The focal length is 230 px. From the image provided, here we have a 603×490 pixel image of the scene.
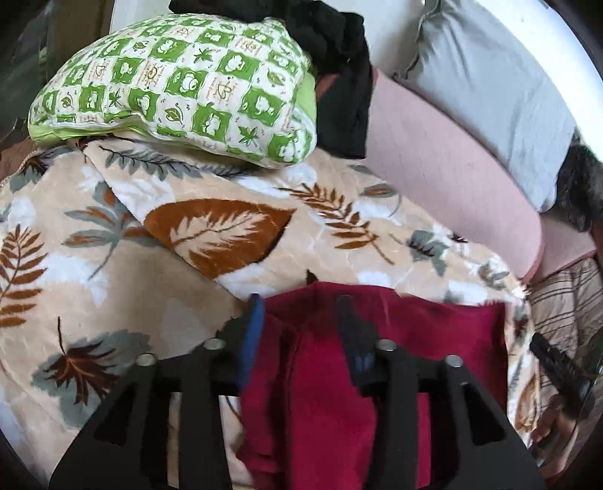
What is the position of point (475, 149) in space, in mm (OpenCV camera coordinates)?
(375, -205, 354)

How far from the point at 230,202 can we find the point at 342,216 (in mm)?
161

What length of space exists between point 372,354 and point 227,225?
0.212 meters

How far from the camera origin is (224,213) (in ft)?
0.826

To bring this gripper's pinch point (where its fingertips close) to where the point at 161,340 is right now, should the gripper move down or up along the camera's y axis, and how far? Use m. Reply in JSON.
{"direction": "down", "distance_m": 0.047}

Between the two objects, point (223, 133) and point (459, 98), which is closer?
point (223, 133)

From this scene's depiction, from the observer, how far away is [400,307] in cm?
24.3

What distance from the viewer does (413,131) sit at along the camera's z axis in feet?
1.094

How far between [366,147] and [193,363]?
0.374 metres

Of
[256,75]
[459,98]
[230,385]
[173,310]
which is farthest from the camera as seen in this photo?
[459,98]

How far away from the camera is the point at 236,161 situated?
1.020 feet

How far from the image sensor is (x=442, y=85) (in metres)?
0.329

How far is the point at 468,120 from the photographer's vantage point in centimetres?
35.3

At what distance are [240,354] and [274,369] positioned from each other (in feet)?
0.396

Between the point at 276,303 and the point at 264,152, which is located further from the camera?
the point at 264,152

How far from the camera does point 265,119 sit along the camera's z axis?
0.225 metres

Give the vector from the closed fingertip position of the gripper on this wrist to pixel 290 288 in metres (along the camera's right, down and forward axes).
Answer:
(-0.008, 0.009, 0.107)

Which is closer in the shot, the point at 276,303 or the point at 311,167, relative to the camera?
the point at 276,303

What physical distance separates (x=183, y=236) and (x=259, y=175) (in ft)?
0.511

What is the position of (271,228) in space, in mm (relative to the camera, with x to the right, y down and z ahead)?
(-31, -21, 262)

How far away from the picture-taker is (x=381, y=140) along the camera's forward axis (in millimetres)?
341

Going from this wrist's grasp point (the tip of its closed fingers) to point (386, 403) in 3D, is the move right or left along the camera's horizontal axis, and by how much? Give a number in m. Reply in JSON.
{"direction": "right", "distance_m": 0.026}

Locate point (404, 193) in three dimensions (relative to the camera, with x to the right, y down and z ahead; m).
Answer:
(0.189, -0.095, 0.377)

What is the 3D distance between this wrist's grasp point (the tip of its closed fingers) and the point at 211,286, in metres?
0.115

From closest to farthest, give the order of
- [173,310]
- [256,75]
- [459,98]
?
[173,310]
[256,75]
[459,98]

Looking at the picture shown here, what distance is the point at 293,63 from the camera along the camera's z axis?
0.231m
